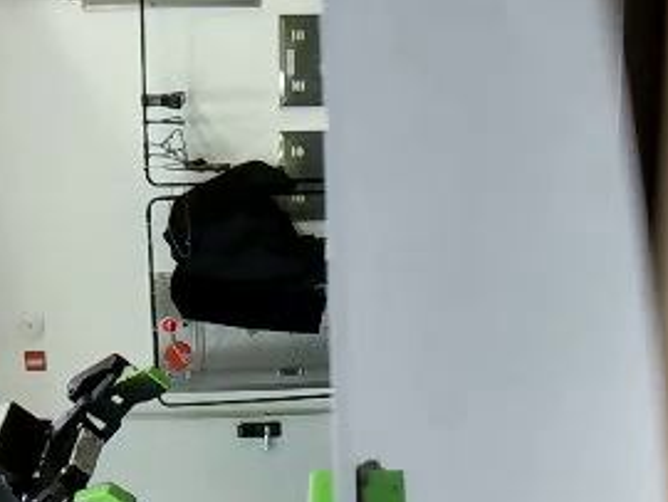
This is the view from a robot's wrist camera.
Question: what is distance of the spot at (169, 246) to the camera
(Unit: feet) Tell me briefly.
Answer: Approximately 13.7 ft.

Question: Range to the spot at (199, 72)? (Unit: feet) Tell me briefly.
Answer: Maybe 13.7 ft.

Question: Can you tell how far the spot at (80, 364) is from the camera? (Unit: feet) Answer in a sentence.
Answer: I'd say 14.9 ft.

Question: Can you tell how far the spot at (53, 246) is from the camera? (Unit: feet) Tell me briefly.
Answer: Roughly 14.3 ft from the viewpoint.

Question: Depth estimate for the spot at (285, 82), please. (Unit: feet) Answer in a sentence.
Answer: I'd say 13.8 ft.

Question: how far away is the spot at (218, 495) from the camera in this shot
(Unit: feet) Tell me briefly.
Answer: Somewhere near 15.7 ft.

